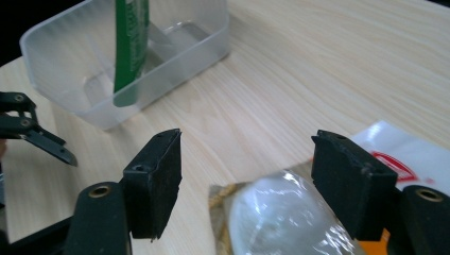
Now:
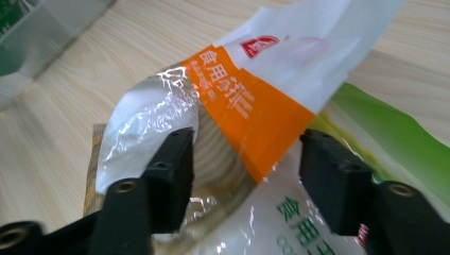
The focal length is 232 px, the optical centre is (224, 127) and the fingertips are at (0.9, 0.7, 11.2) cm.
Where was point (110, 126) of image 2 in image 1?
[250, 210]
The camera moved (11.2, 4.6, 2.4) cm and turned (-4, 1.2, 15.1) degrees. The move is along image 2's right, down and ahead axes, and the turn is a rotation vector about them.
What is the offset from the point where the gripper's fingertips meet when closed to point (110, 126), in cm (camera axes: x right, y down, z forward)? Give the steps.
Same point in image 1: (250, 210)
Lens distortion: small
With the camera's turn undone = (250, 210) rotated by (4, -1.2, -15.1) degrees = (263, 183)
Parallax in x = 263 − 110 = 153 px
Pixels from centre = 263 − 224 = 39 px
Depth = (focal length × move right − pixels from centre × move ahead) / parallax = (232 × 11.2 − 39 × 2.4) / 153 = (2598.4 − 93.6) / 153 = 2504.8 / 153 = 16.4 cm
Right of the camera = (x − centre x) × depth / focal length = (110 − 224) × 16.4 / 232 = -8.1 cm
Down from the camera = (y − centre y) × depth / focal length = (126 − 127) × 16.4 / 232 = -0.1 cm
Offset = (right, down, depth) − fingertips = (-8.1, -0.1, 16.4) − (0.9, 0.7, 11.2) = (-9.0, -0.8, 5.2) cm
Between the fingers? no
